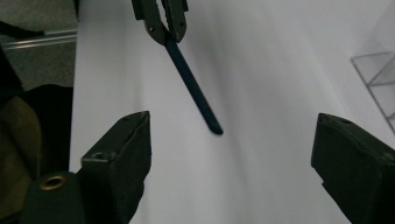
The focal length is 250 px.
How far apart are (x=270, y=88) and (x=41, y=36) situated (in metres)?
1.194

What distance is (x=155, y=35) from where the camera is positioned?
16.0 cm

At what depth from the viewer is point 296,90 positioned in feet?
0.878

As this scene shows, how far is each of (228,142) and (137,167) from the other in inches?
6.60

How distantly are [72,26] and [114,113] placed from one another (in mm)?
1092

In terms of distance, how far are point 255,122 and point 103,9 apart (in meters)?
0.250

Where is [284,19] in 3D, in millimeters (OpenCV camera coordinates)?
(114, -120, 322)

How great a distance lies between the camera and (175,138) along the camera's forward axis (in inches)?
9.69

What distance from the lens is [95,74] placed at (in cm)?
28.8

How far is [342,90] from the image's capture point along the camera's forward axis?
26.6 centimetres

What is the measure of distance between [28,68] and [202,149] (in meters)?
1.119

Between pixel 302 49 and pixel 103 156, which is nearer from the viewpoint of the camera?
pixel 103 156

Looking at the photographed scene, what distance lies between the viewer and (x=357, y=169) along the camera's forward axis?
7.6 cm

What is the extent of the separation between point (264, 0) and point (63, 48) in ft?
3.403

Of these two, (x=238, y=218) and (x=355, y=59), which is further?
(x=355, y=59)

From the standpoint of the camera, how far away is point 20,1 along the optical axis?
1281 mm

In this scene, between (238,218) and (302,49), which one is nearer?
(238,218)

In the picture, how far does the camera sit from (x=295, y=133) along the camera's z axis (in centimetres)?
24.3

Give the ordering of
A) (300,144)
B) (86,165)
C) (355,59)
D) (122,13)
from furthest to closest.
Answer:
(122,13) → (355,59) → (300,144) → (86,165)

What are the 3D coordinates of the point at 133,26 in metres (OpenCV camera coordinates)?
(-0.081, -0.109, 0.322)

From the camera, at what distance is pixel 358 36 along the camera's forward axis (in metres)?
0.304

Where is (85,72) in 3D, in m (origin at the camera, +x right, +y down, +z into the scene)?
(-0.126, -0.044, 0.289)

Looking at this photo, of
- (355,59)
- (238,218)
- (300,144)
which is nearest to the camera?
(238,218)
